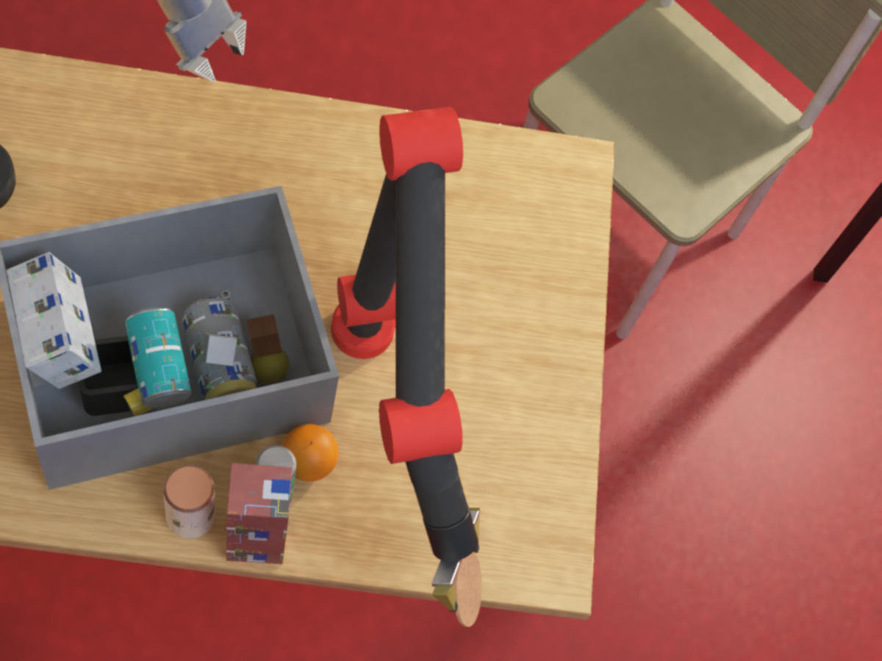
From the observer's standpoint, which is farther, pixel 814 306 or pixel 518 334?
pixel 814 306

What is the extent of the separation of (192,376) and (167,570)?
868 mm

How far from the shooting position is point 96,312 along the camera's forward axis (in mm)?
2154

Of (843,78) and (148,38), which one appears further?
(148,38)

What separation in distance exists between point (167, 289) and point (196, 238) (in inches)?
3.96

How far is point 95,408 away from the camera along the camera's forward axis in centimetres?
206.4

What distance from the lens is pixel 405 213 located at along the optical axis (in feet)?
5.260

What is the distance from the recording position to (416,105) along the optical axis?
3.410 meters

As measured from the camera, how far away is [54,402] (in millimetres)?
2088

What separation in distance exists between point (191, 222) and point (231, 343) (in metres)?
0.196

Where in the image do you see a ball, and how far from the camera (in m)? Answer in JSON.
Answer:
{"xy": [270, 367], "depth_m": 2.098}

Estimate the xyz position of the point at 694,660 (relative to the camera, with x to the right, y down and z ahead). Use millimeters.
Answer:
(501, 654, 2947)

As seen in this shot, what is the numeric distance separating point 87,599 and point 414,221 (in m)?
1.535

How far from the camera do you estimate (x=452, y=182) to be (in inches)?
91.70

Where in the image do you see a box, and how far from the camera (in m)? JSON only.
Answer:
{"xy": [258, 513], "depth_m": 1.847}

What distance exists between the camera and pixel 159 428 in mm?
1957

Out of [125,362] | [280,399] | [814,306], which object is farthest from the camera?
[814,306]

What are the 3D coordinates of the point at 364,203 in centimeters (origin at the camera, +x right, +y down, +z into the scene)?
(-11.8, -19.5, 229.2)

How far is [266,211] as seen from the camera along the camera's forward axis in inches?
83.74
